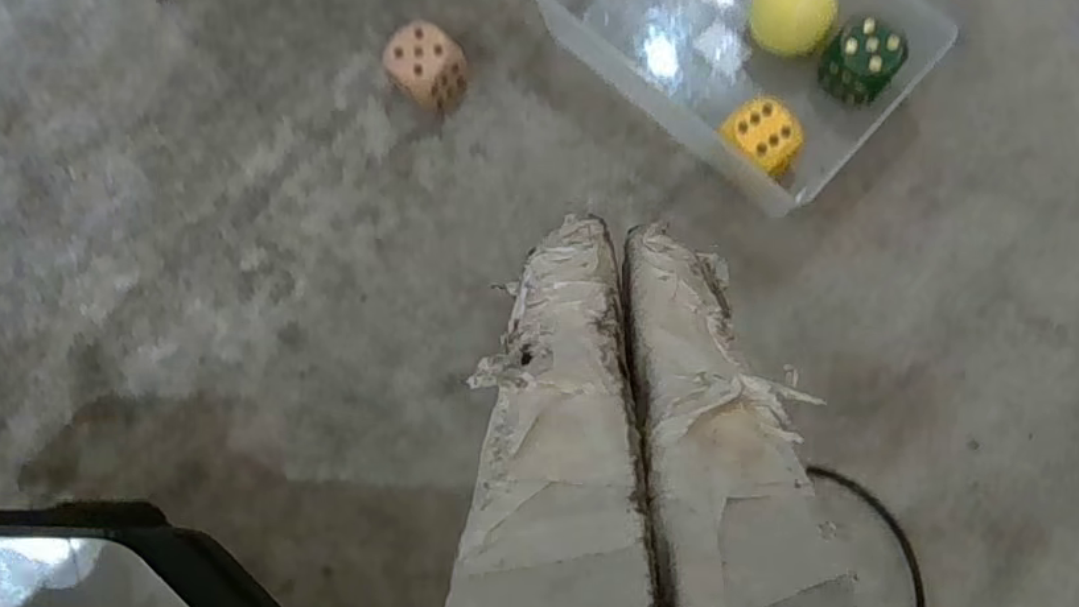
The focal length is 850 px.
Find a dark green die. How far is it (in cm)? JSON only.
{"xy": [864, 58], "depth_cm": 62.2}
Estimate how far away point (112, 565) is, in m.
0.385
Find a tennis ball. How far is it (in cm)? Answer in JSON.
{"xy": [794, 9], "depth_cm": 62.6}
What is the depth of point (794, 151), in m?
0.621
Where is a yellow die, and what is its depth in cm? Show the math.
Location: (761, 135)
Opposite edges: (739, 108), (794, 158)
Size in pixels = sqrt((794 - 739)**2 + (158 - 108)**2) = 74 px
True size ~ 5.4 cm
Depth = focal length * true size / size in pixels = 850 * 5.4 / 74 = 62.0 cm
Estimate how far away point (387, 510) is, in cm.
63.1
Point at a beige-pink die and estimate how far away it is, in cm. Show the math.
Location: (425, 65)
Opposite edges: (391, 37), (461, 91)
Size in pixels = sqrt((461 - 391)**2 + (91 - 37)**2) = 88 px
True size ~ 6.7 cm
Depth = focal length * true size / size in pixels = 850 * 6.7 / 88 = 64.7 cm
